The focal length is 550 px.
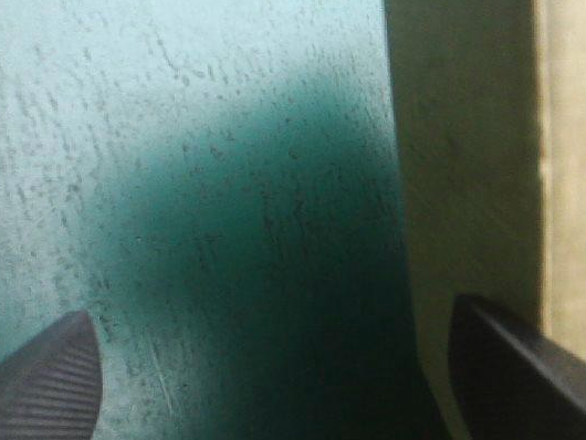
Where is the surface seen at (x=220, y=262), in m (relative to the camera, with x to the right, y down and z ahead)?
(-0.045, 0.026, 0.337)

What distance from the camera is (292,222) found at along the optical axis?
364 millimetres

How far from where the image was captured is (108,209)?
308 mm

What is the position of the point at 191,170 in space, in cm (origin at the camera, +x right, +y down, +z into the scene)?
(-6.3, -3.1, 33.5)

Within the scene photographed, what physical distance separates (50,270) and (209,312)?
0.094m

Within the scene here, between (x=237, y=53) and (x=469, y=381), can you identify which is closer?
(x=469, y=381)

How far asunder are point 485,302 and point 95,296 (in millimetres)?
238

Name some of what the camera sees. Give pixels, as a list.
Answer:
- wall [459, 182]

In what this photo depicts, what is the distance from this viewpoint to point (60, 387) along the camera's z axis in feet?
0.324

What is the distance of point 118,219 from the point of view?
0.310 meters

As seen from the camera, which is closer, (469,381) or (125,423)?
(469,381)

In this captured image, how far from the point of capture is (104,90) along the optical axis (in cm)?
31.4

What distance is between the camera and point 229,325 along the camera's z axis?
0.336 metres

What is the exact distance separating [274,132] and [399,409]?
0.209m

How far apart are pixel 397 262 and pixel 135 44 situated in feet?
0.761

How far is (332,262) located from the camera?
376 mm

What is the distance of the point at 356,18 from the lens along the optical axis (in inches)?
16.28
